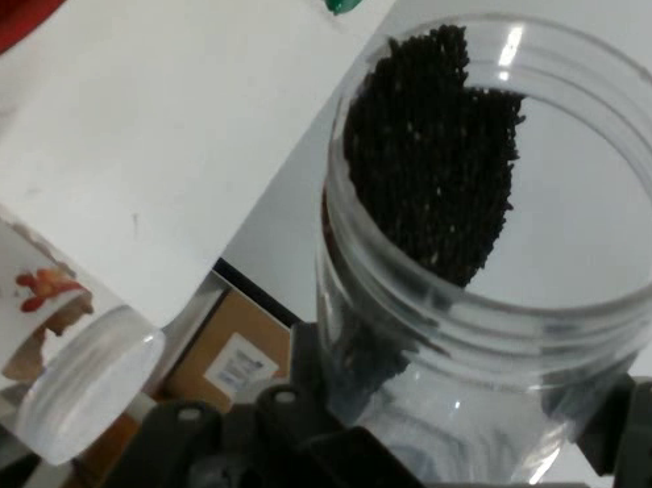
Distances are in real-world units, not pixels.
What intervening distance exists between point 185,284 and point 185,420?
64.2 centimetres

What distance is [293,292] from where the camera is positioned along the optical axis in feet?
3.30

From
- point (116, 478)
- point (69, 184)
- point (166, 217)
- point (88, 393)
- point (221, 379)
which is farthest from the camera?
point (221, 379)

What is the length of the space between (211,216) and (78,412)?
42.4 cm

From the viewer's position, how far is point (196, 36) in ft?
1.50

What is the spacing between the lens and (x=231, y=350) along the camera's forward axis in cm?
135.0

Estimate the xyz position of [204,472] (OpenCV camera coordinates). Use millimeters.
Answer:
(-20, 39, 133)

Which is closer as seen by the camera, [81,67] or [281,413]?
[281,413]

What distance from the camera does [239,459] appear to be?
136 mm

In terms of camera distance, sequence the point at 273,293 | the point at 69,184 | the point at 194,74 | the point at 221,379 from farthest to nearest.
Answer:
the point at 221,379 > the point at 273,293 > the point at 194,74 > the point at 69,184

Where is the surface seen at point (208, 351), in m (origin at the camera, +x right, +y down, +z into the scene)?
(-0.201, 0.186, 1.358)

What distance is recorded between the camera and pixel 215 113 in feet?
1.83

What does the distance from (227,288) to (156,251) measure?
2.317 ft

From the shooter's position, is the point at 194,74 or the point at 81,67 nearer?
the point at 81,67

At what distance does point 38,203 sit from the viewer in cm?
42.5

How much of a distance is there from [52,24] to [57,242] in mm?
170

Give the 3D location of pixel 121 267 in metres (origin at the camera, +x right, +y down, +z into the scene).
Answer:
(-0.152, 0.018, 0.592)

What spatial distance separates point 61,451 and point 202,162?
329 millimetres

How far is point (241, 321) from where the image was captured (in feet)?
4.40

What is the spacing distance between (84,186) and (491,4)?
544 millimetres

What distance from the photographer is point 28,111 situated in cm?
36.3

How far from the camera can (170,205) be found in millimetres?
597

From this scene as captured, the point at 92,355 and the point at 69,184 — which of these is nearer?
the point at 92,355
